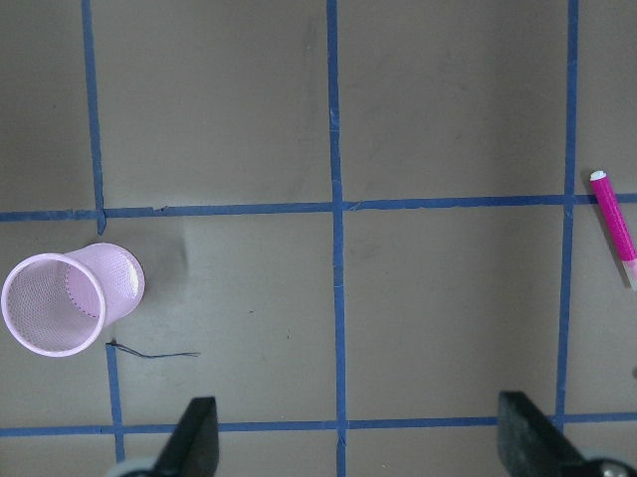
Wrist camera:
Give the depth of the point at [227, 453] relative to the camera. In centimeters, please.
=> It's roughly 50.9 cm from the lens.
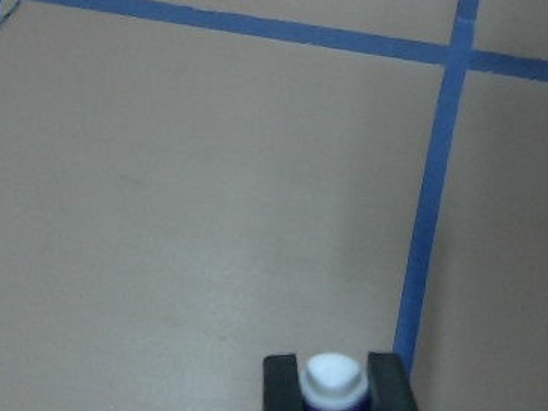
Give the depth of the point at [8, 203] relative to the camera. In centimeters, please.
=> It's roughly 35.8 cm from the lens.
